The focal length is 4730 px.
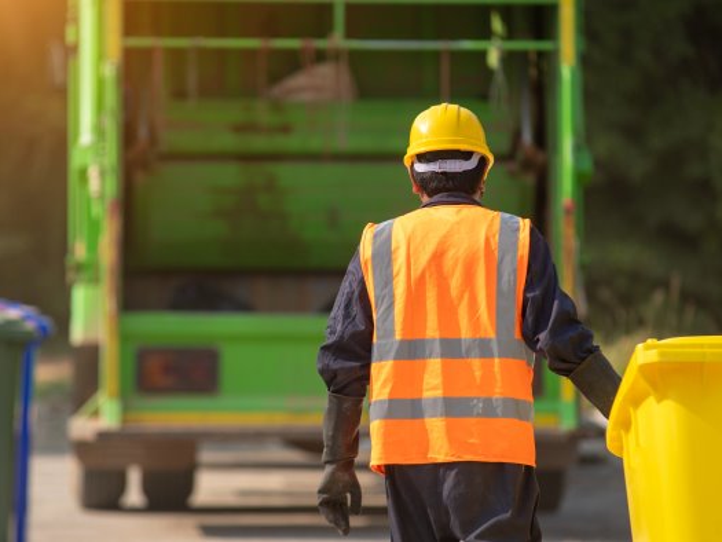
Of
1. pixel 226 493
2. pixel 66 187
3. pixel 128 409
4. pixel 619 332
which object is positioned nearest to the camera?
pixel 128 409

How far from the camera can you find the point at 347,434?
10.4 m

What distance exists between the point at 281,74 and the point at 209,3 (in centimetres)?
54

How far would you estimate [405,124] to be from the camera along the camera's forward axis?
22312 millimetres

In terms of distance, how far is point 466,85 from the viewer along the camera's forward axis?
22687mm

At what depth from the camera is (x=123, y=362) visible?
1966 cm

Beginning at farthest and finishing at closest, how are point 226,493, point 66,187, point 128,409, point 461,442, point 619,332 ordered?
point 66,187
point 619,332
point 226,493
point 128,409
point 461,442

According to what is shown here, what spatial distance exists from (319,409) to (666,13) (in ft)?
77.6

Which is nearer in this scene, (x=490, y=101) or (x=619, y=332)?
(x=490, y=101)

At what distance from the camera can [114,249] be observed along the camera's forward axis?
19361 mm

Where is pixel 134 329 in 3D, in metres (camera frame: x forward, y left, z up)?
(19.67, 0.94, -0.24)

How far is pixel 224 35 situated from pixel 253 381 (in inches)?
147

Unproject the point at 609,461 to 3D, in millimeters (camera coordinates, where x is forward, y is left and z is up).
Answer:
(27232, -1433, -1096)

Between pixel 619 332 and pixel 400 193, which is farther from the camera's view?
pixel 619 332

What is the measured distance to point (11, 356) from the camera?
16.0 m

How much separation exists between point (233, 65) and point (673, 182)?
21.5 m

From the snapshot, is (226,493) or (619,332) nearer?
(226,493)

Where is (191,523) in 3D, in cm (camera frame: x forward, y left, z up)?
(2099, 75, -112)

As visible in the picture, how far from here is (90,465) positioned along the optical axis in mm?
20236

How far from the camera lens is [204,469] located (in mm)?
28080

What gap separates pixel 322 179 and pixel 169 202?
29.1 inches

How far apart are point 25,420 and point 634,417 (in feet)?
20.8

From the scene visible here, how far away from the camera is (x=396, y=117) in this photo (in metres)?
22.4
